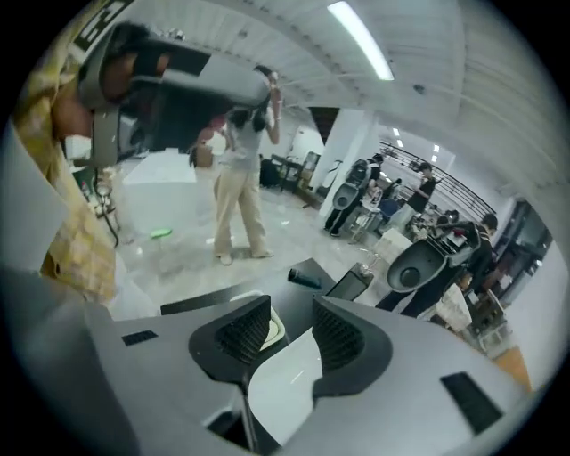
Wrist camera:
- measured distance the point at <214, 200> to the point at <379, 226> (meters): 3.77
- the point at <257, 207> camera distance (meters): 1.22
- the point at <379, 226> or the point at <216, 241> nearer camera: point at <216, 241>
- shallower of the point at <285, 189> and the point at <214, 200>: point at <214, 200>
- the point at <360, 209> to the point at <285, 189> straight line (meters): 2.79
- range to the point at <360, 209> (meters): 2.39
